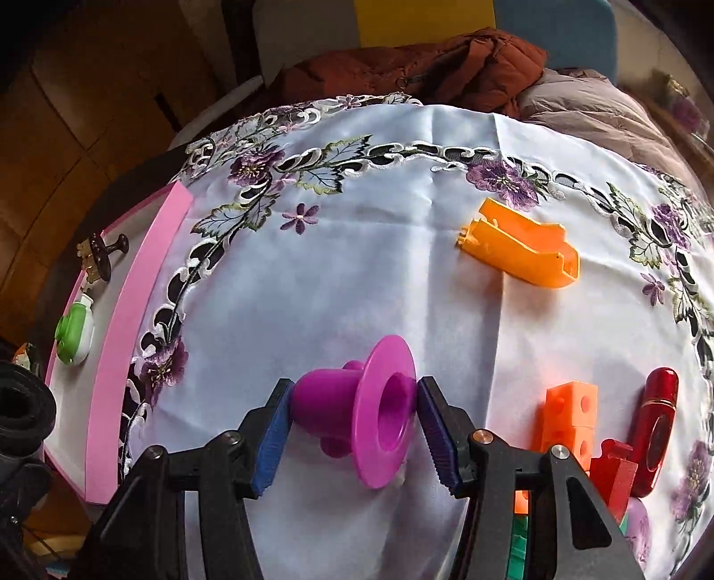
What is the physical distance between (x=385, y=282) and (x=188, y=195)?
231mm

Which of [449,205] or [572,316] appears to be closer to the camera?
[572,316]

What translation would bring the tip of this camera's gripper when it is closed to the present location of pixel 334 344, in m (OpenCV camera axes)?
(-0.011, -0.020, 0.007)

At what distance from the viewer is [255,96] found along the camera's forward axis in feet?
2.23

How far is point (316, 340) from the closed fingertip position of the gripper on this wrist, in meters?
0.03

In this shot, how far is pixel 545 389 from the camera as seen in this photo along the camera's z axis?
0.11 m

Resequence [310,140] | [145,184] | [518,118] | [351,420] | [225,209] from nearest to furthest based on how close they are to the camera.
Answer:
[351,420], [225,209], [310,140], [518,118], [145,184]

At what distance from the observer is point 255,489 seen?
0.06 metres

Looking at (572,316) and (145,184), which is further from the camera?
(145,184)

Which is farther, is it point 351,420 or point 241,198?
point 241,198

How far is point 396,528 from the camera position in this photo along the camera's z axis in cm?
9.1

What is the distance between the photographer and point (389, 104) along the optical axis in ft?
0.85

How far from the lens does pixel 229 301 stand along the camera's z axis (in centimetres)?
15.9

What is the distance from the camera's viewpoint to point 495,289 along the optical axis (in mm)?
134

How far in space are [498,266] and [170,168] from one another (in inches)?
19.14

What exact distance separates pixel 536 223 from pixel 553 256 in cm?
2.4

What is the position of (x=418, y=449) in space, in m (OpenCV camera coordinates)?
(0.028, 0.060, 0.107)

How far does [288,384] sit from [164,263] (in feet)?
0.60

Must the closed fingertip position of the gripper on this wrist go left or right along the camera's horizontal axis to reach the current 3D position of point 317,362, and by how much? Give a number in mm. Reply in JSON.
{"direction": "left", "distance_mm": 20}

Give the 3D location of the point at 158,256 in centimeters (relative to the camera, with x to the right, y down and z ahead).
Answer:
(-17.3, -4.9, 19.3)

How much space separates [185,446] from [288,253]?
0.14 meters

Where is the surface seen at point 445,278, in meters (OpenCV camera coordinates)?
(0.049, -0.018, 0.142)

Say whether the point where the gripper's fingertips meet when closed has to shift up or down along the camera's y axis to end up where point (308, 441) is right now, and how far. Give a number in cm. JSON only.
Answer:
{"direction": "down", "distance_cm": 2.3}

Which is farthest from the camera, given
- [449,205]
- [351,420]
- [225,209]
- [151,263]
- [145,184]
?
[145,184]

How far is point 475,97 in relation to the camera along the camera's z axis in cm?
32.9

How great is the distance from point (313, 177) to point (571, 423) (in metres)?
0.23

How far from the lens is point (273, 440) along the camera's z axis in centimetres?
8.5
